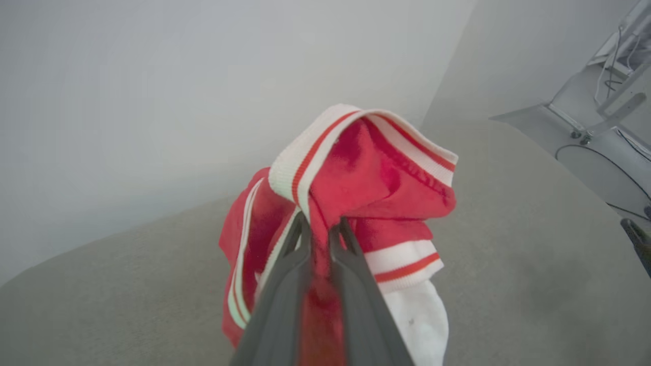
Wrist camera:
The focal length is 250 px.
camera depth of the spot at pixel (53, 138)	35.2 cm
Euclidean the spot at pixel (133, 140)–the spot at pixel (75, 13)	19.4 cm
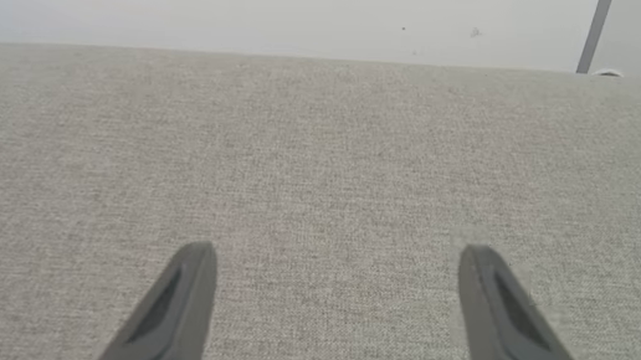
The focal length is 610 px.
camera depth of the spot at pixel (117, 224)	22.0 cm
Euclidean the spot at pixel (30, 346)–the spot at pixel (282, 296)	7.6 cm
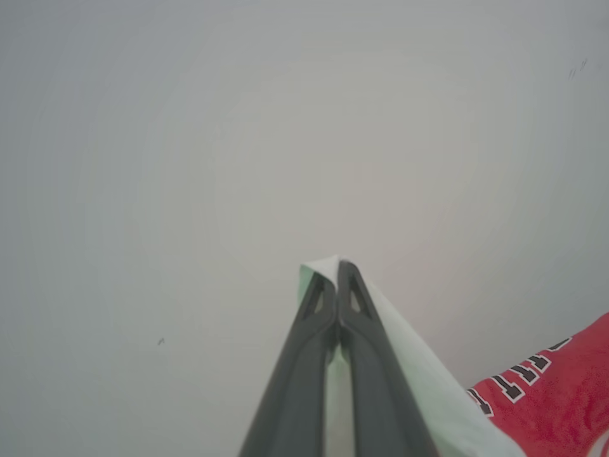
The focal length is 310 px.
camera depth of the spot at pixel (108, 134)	35.0 cm
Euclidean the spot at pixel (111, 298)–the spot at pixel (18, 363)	11.4 cm
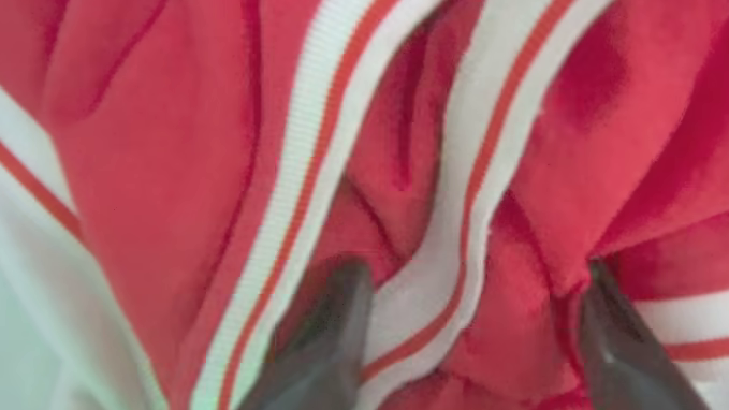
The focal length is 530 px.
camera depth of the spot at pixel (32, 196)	12.5 cm
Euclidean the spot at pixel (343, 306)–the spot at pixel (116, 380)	5.8 cm
